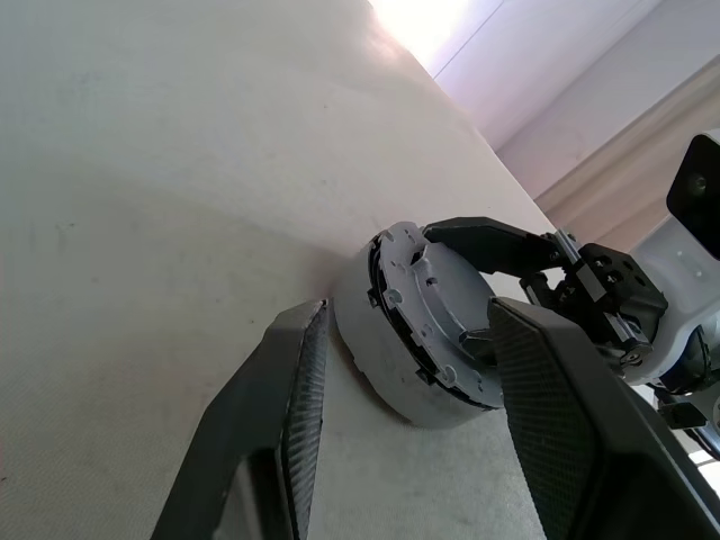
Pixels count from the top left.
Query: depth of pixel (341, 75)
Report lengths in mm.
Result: About 385 mm from the camera.
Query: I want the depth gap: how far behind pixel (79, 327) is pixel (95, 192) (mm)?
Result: By about 29 mm.
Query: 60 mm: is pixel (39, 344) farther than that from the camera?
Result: yes
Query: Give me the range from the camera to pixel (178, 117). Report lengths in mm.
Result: Depth: 216 mm.
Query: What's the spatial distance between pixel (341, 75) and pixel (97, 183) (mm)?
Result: Around 275 mm.
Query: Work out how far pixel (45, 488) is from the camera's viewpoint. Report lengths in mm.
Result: Pixel (45, 488) sits about 105 mm away.
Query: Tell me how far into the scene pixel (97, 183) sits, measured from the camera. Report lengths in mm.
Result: Depth: 163 mm.
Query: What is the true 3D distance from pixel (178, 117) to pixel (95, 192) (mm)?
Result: Best guess: 73 mm.
